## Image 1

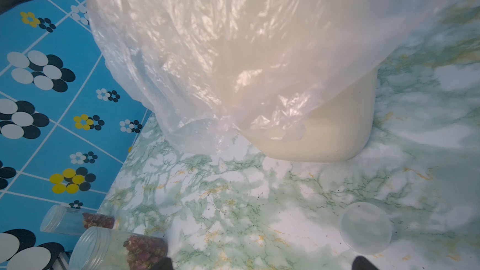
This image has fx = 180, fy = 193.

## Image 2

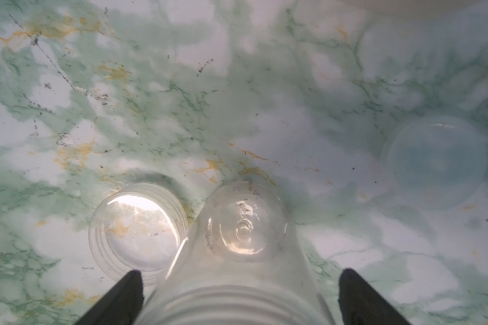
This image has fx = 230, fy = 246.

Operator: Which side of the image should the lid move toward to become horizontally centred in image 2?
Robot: right
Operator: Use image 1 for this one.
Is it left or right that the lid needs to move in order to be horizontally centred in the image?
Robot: left
